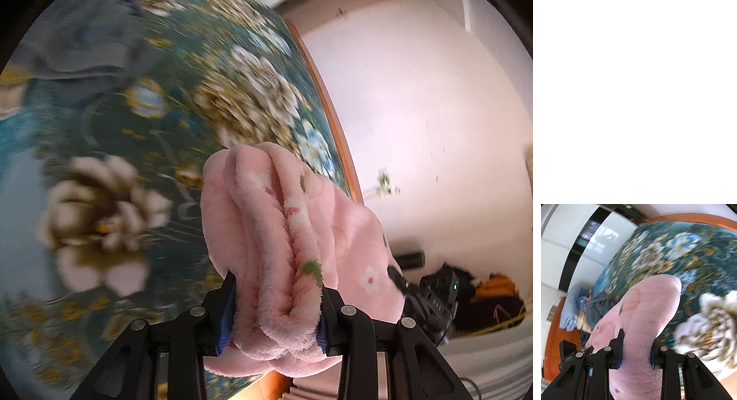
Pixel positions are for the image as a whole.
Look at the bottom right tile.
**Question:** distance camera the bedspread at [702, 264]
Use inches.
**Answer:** The bedspread at [702, 264] sits about 9.2 in away.

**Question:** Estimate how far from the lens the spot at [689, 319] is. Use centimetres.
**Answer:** I'd estimate 22.4 cm.

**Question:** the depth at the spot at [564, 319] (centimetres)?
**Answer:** The spot at [564, 319] sits about 99.3 cm away.

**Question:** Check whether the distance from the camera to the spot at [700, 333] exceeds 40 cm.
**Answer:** No.

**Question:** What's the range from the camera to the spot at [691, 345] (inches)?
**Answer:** 7.5 in or so.

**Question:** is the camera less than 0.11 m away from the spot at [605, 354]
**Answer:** Yes.

